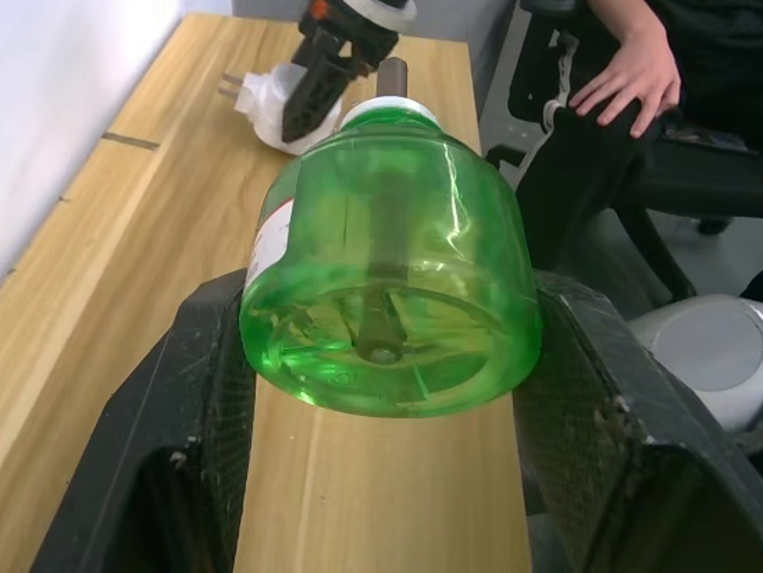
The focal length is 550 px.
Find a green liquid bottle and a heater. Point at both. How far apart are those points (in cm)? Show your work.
Green liquid bottle: at (391, 267), depth ≈ 6.7 cm
Heater: at (273, 99), depth ≈ 35.6 cm
Offset across the image ≈ 10.4 cm
Depth offset = 35.6 − 6.7 = 28.9 cm
Straight-line distance = √(offset across the image² + depth offset²) = √(10.4² + 28.9²) = 30.7 cm
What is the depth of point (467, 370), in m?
0.08
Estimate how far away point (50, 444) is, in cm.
25.8
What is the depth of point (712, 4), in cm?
83.9
